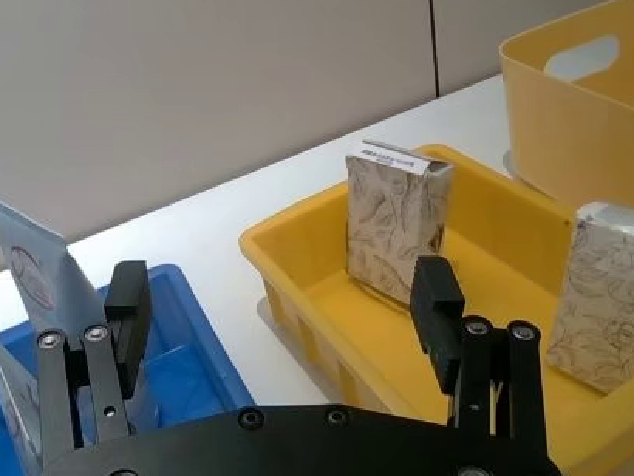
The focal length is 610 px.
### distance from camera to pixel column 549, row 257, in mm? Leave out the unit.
428

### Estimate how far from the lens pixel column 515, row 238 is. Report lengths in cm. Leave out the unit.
44.8

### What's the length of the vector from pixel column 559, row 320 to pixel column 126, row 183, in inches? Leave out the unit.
15.5

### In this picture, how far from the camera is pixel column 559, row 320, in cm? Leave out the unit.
36.5

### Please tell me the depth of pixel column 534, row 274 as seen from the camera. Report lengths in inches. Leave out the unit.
17.5

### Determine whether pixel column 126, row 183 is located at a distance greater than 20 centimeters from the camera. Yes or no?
Yes.

